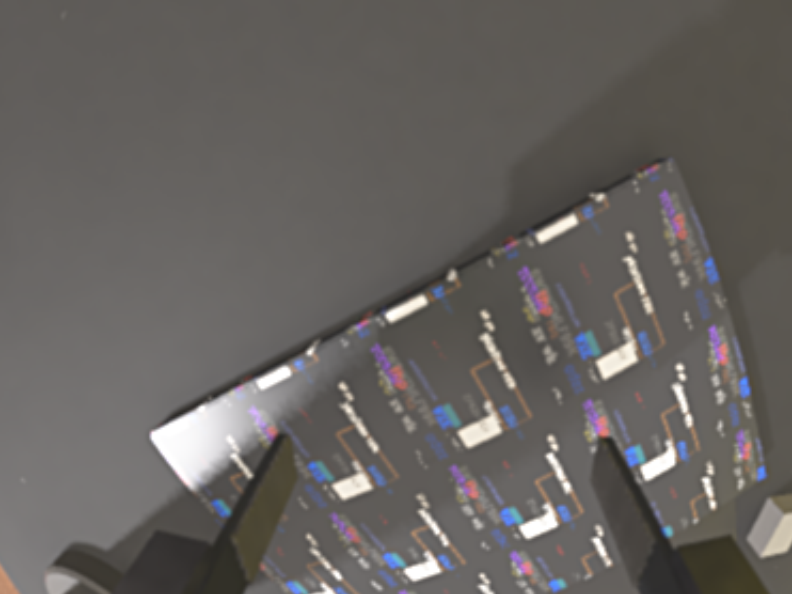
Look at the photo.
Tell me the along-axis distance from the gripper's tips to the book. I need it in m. ~0.03 m.
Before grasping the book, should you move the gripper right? Yes.
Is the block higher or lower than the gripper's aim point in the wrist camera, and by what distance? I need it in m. Down: 0.08 m.
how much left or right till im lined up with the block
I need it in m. Right: 0.16 m.
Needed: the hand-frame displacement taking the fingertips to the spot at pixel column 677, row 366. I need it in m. Right: 0.08 m; up: 0.01 m; forward: 0.03 m.
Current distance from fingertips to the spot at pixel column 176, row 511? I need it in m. ~0.15 m.
